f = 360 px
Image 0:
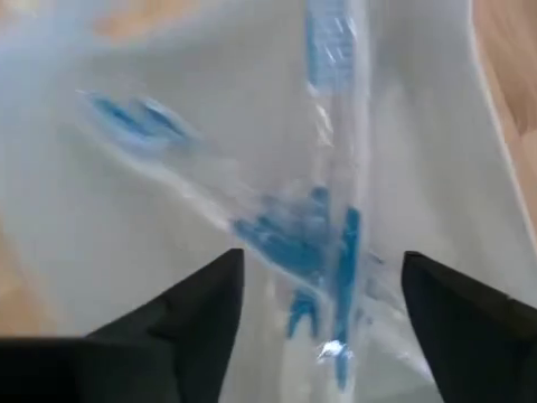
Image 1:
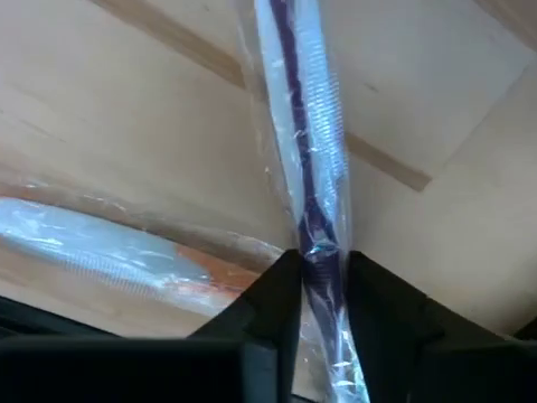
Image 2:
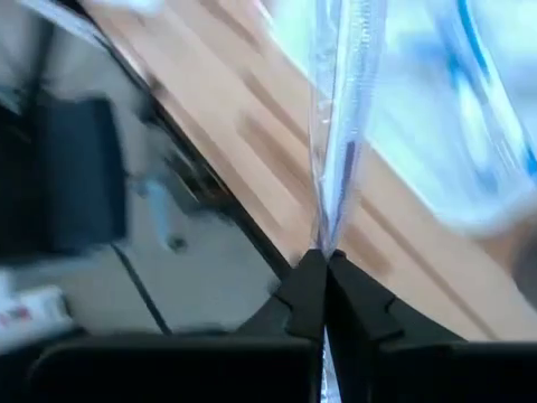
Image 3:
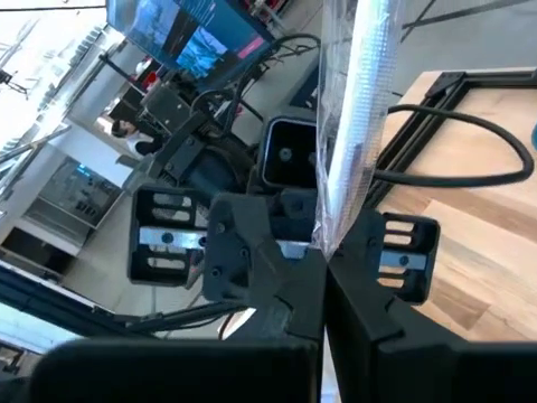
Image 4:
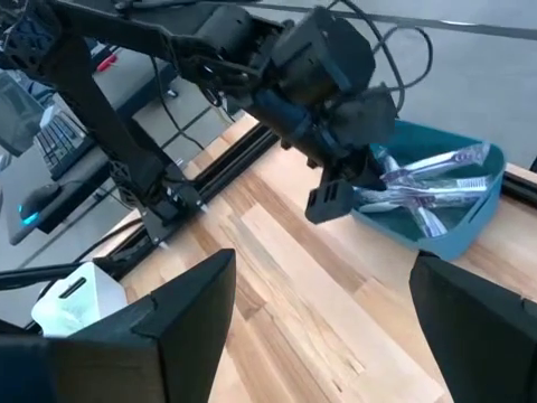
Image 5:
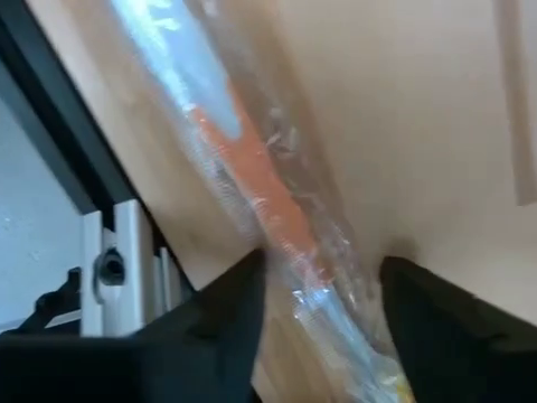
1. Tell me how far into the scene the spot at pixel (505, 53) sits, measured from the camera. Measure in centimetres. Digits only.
7.2
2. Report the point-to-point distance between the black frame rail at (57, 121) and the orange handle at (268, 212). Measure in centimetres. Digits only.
5.4
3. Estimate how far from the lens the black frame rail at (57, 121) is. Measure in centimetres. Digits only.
8.7
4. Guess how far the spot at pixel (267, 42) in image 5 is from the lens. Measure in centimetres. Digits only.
7.5
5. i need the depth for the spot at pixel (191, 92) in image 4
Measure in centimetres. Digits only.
317.4
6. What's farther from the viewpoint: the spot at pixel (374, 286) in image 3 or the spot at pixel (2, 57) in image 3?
spot at pixel (2, 57) in image 3
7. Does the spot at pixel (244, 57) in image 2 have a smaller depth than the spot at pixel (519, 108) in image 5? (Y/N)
N
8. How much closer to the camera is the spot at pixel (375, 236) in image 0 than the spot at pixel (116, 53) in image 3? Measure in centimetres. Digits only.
442.9
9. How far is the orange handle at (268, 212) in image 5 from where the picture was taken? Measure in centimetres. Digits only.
9.2
